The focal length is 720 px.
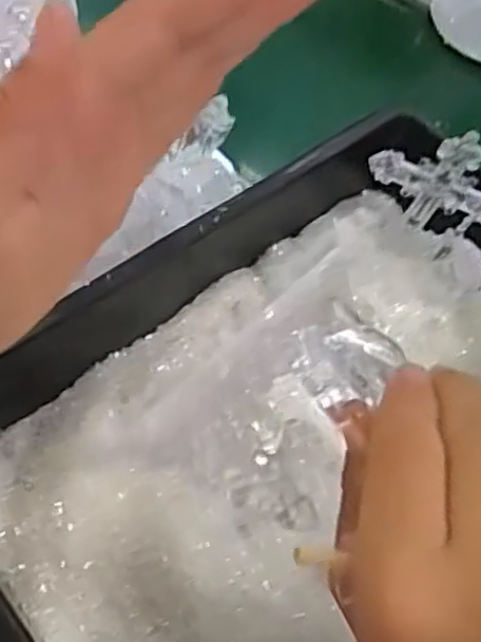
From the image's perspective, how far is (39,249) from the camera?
0.215m

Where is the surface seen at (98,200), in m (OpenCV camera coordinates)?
(-0.048, -0.040, 0.241)

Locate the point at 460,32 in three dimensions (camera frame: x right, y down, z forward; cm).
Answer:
(19.9, -26.5, 72.6)

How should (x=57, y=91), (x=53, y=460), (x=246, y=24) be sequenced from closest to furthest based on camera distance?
(x=57, y=91) → (x=246, y=24) → (x=53, y=460)

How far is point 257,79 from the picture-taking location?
31.39 inches

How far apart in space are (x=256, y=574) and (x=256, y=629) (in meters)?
0.030

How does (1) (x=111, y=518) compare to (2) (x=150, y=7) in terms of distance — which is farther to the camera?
(1) (x=111, y=518)

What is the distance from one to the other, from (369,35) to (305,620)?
1.868 feet

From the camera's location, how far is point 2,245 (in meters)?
0.199

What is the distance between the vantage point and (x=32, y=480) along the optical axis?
1.389 ft

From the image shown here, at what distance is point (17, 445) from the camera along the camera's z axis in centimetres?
43.9

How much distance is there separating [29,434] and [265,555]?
16.4cm

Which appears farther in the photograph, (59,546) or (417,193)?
(417,193)

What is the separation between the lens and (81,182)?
0.224 m

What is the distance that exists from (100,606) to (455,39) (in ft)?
1.972

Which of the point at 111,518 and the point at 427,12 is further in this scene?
the point at 427,12

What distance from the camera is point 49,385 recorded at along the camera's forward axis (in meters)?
0.444

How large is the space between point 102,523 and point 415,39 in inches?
22.04

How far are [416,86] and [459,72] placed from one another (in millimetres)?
40

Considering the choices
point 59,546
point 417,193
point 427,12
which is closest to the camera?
point 59,546

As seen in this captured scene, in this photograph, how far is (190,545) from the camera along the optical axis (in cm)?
39.2

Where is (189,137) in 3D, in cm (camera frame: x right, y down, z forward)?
(-4.1, -13.7, 55.7)

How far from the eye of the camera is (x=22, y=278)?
0.211 metres
